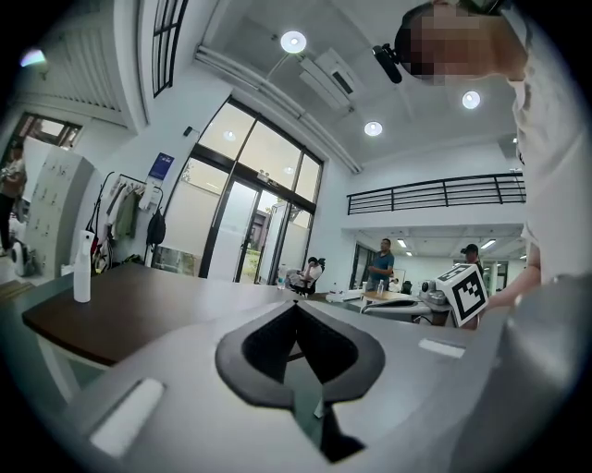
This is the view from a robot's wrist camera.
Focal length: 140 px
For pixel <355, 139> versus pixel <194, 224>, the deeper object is pixel <355, 139>.
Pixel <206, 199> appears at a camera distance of 8ft.
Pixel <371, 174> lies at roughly 15ft from the camera.
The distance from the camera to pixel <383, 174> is 14ft.
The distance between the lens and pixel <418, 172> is 11ft.
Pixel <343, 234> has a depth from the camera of 16ft.
